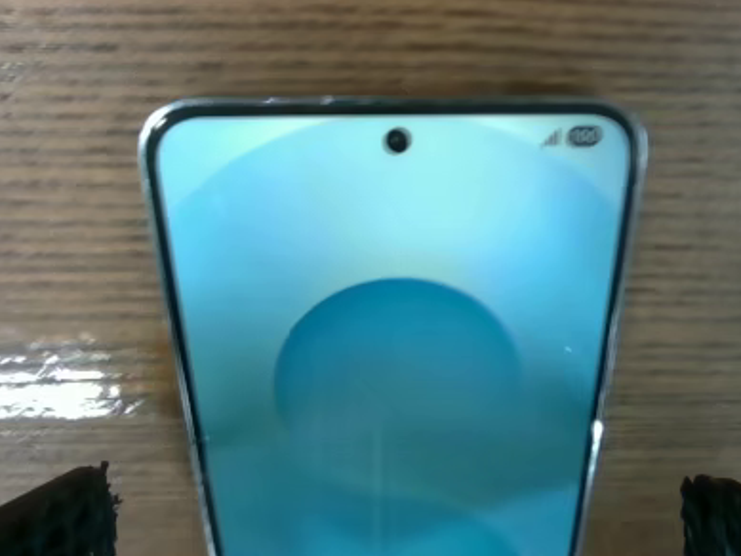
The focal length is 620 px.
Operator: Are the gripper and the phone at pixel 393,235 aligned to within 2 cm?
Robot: no
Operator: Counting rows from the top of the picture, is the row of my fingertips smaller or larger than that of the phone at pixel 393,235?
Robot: larger
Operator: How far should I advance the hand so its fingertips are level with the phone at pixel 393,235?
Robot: 17 mm
